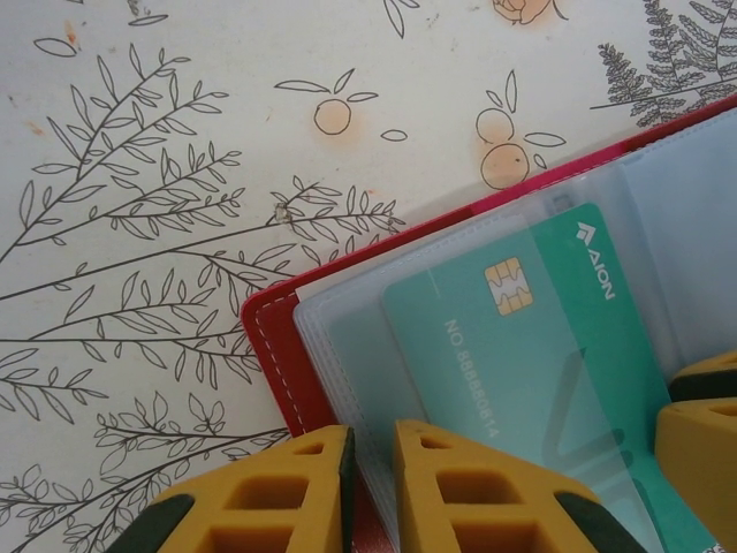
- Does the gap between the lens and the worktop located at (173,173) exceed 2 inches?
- Yes.
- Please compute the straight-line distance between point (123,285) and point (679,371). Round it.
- 5 inches.
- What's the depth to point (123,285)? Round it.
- 4 inches.
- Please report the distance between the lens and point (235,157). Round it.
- 4 inches.
